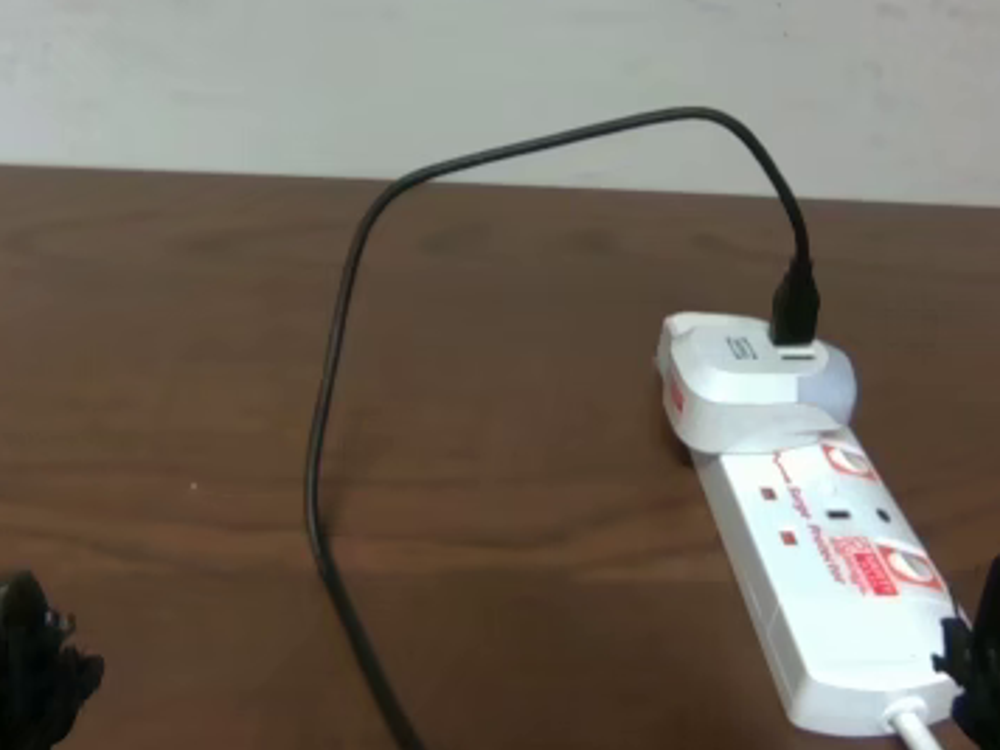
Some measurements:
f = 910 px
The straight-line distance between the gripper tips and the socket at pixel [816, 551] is 9.2 inches.
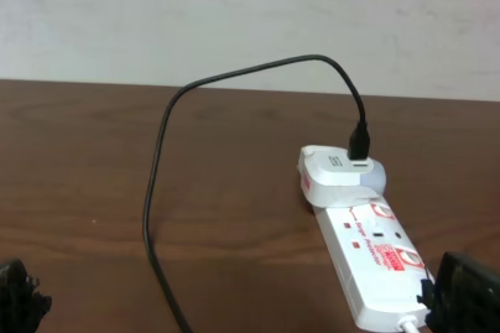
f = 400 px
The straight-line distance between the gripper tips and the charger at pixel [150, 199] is 10.7 inches.
